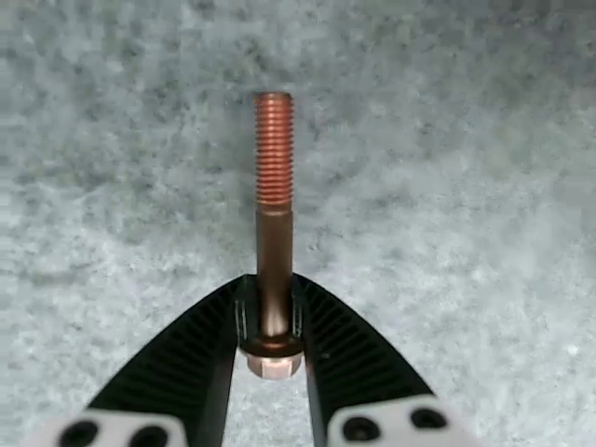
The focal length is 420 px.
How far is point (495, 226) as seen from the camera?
0.488 ft

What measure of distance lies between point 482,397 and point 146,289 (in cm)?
15.0

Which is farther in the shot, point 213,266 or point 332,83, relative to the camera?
point 213,266

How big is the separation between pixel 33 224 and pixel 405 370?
4.50 inches

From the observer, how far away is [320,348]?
10.0cm

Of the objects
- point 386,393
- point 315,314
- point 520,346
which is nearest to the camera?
point 386,393

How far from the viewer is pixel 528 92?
12.9cm

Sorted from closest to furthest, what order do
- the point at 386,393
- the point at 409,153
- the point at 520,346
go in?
1. the point at 386,393
2. the point at 409,153
3. the point at 520,346

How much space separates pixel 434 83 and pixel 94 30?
95mm

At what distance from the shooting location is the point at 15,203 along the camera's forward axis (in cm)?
12.7

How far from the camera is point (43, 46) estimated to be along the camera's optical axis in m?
0.110

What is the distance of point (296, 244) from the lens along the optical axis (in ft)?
0.467

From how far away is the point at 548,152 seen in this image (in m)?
0.138

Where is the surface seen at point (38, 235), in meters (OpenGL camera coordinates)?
(-0.077, -0.005, -0.132)

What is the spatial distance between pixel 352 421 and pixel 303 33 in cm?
9.5

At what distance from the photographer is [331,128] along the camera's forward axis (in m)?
0.127

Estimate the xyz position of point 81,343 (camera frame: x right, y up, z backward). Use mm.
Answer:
(-72, -44, -150)

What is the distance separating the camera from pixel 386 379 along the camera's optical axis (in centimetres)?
8.8

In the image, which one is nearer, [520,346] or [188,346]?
[188,346]

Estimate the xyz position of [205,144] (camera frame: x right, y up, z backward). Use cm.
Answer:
(-2.4, 2.2, -12.5)

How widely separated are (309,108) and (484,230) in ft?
0.252

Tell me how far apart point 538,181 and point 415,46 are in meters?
0.064
